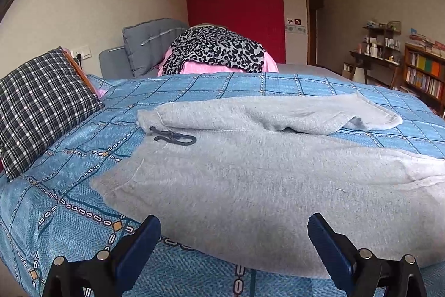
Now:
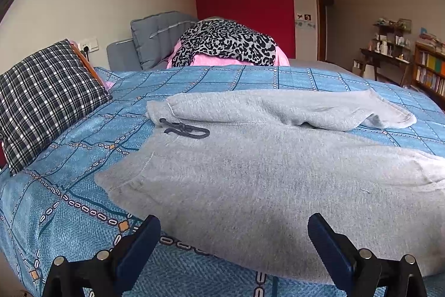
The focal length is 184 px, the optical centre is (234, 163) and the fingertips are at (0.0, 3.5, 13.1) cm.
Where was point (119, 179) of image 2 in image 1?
[113, 184]
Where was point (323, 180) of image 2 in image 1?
[299, 181]
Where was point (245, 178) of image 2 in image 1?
[226, 181]
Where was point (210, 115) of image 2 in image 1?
[196, 123]
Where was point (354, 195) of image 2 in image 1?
[330, 195]
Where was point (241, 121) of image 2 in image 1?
[225, 128]
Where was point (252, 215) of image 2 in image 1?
[232, 214]
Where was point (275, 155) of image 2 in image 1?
[256, 159]
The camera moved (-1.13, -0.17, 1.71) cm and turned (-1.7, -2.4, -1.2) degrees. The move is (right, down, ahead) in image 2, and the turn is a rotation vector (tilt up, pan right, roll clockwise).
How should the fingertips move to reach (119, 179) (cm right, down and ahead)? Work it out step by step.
Match in image 1: (113, 184)
Lens distortion: too large to triangulate
Estimated depth: about 18.5 cm
Right of the camera: about -13.5 cm
Down from the camera: about 1.9 cm
From the fingertips = (right, down, depth) - fingertips = (-13.5, 1.9, 18.5) - (0.0, 3.5, 13.1) = (-13.5, -1.6, 5.4) cm
Between the fingers? no
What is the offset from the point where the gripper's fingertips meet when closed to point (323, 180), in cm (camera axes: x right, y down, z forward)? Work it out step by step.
Match in image 1: (299, 181)
Lens distortion: too large to triangulate
Estimated depth: about 17.7 cm
Right of the camera: about 9.4 cm
Down from the camera: about 1.8 cm
From the fingertips = (right, down, depth) - fingertips = (9.4, 1.8, 17.7) - (0.0, 3.5, 13.1) = (9.4, -1.7, 4.6) cm
Between the fingers? no
